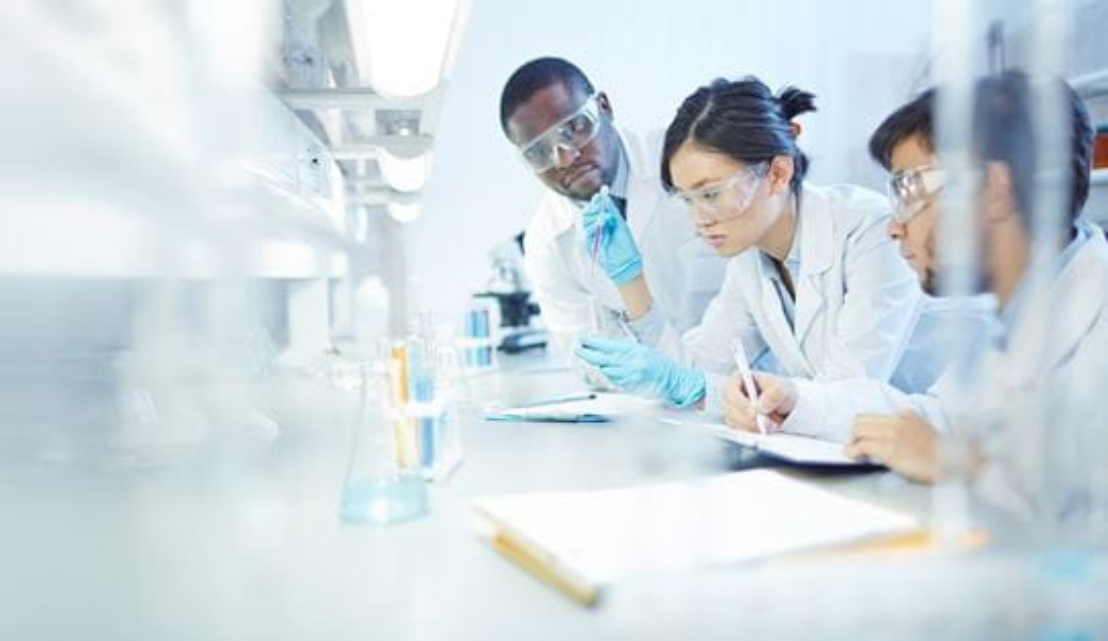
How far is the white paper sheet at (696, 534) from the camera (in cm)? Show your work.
Edge pixels: (477, 503), (916, 526)
True span ~ 38.9 cm
Span in the image = sqrt((916 - 477)**2 + (526 - 503)**2) = 440 px
Focal length ~ 750 px
Distance = focal length * true span / span in the image = 750 * 38.9 / 440 = 66.3 cm
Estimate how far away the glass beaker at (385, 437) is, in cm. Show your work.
Edge pixels: (378, 364), (378, 525)
True span ~ 18.0 cm
Span in the image = 525 - 364 = 161 px
Distance = focal length * true span / span in the image = 750 * 18.0 / 161 = 83.9 cm
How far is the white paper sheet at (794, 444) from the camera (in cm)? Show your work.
Edge pixels: (722, 439), (876, 462)
True span ~ 20.2 cm
Span in the image = sqrt((876 - 722)**2 + (462 - 439)**2) = 156 px
Distance = focal length * true span / span in the image = 750 * 20.2 / 156 = 97.1 cm
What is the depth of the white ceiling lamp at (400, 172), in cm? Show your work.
Edge pixels: (378, 166), (430, 166)
True span ~ 11.1 cm
Span in the image = 430 - 378 = 52 px
Distance = focal length * true span / span in the image = 750 * 11.1 / 52 = 160.1 cm
